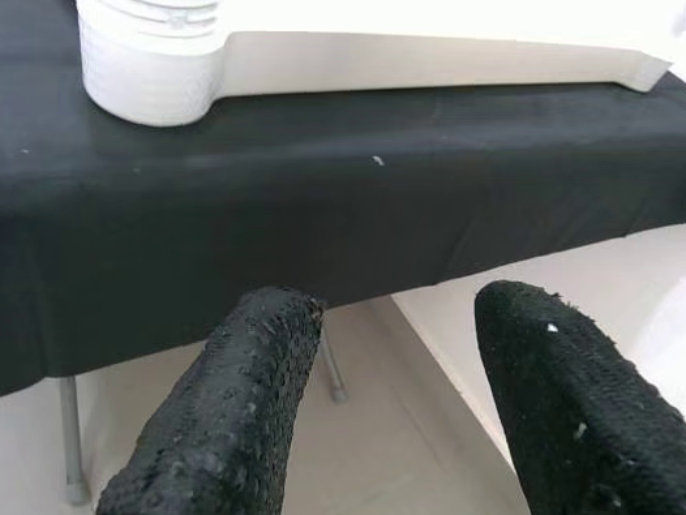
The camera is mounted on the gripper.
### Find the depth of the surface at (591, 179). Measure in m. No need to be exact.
0.41 meters

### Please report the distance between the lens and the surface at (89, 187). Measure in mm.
214 millimeters

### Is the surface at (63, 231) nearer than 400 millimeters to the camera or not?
yes

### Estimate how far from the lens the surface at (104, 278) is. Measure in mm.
240 millimeters

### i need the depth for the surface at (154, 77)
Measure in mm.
207 millimeters

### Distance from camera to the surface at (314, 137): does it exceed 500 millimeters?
no

